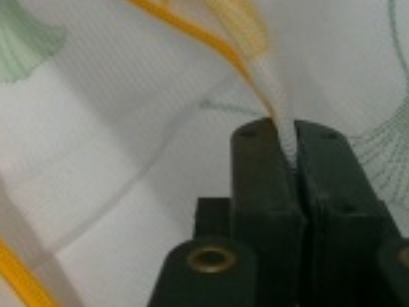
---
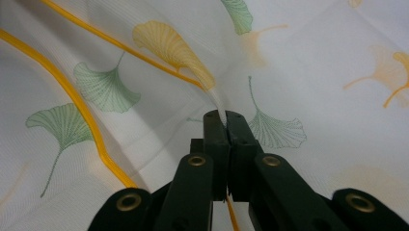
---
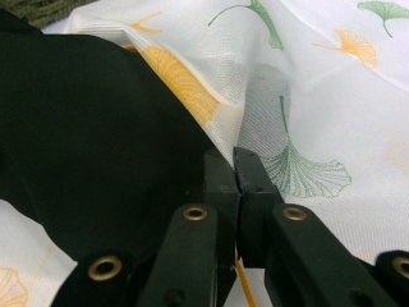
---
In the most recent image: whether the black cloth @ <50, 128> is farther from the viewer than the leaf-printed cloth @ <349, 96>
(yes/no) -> no
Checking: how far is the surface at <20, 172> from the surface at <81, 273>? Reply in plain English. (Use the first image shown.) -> 3.0 cm
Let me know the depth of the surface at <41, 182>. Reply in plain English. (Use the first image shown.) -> Depth: 14.1 cm.
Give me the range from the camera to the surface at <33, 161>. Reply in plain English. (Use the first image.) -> It's 14.3 cm away.
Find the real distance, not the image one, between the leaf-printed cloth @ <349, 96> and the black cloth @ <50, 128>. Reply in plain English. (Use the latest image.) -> 23.6 cm
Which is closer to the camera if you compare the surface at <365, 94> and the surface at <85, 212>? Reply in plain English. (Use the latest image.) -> Pretty sure it's the surface at <85, 212>.
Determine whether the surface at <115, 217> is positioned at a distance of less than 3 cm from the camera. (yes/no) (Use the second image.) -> no
